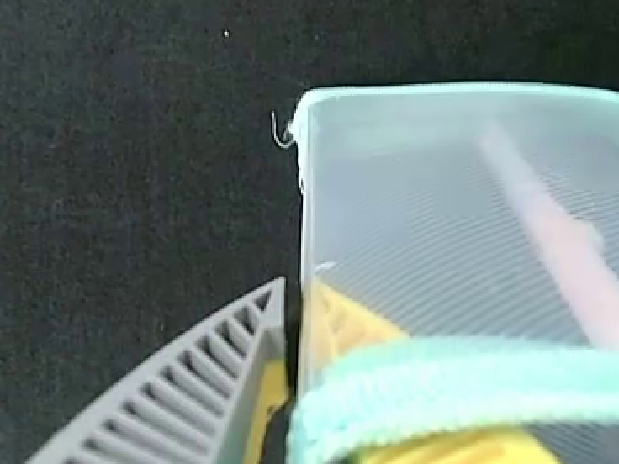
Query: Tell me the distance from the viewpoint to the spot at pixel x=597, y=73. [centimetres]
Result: 27.4
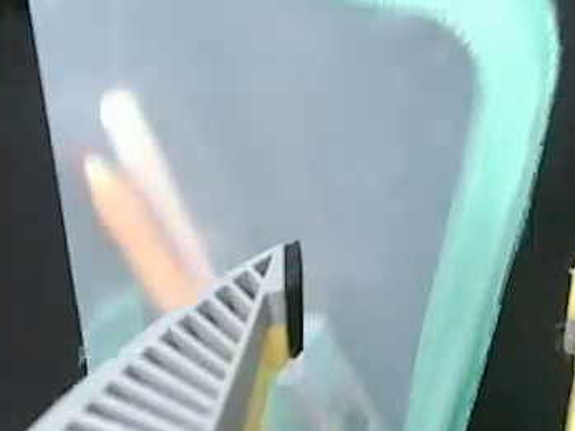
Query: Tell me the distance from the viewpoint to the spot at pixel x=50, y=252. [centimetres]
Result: 34.8
